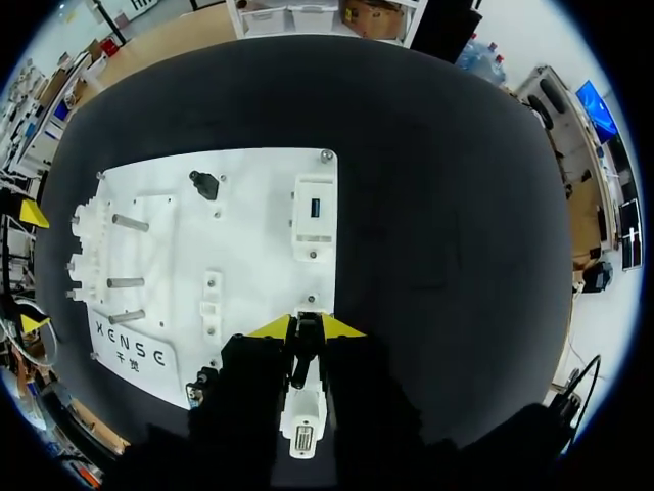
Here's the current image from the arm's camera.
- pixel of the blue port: x=315, y=210
